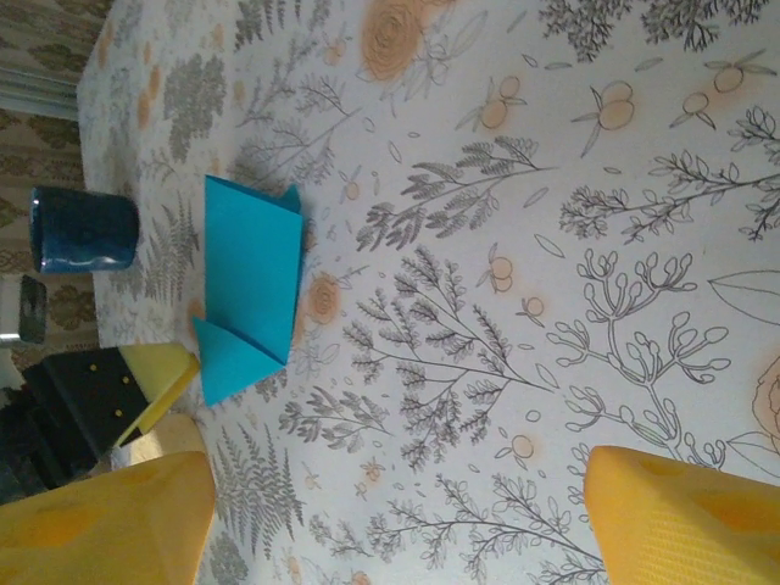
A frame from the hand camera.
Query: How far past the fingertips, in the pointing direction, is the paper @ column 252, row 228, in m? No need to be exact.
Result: 0.22 meters
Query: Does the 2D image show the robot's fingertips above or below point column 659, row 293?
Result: below
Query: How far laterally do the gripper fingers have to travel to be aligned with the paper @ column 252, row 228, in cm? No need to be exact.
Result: 9 centimeters to the left
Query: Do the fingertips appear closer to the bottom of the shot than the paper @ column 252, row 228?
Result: yes
